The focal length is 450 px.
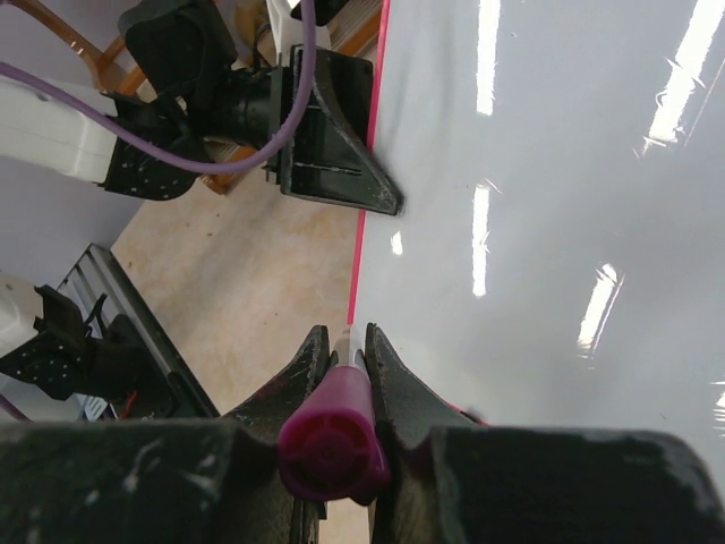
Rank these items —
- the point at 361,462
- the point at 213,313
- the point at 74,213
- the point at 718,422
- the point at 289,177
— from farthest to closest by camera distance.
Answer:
the point at 74,213, the point at 213,313, the point at 289,177, the point at 718,422, the point at 361,462

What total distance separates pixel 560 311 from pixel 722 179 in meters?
0.09

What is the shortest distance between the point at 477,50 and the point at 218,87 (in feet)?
0.66

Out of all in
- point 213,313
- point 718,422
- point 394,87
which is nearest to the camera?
point 718,422

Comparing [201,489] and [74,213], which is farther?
[74,213]

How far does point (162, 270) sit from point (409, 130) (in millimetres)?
439

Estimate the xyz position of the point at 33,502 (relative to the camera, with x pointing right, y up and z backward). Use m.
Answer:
(-0.025, -0.017, -0.033)

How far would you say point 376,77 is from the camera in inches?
11.92

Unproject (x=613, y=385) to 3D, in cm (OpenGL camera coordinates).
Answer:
(13.1, -5.7, -22.9)

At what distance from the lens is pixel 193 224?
1.969 ft

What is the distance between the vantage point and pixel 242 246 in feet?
1.73

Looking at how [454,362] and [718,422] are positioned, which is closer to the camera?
[718,422]

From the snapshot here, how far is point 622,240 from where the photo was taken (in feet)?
0.71

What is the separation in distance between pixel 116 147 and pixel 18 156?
0.203 feet

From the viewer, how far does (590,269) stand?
0.23 meters

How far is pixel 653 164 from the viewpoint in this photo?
20.2 cm

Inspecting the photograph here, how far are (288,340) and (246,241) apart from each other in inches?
6.03

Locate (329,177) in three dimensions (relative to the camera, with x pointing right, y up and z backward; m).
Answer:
(-0.023, 0.069, -0.311)

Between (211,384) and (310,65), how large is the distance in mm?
334

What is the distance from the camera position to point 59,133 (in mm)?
306

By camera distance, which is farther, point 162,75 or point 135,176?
point 135,176

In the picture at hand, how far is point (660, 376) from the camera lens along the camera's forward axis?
21.3 cm

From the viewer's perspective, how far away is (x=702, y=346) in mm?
200
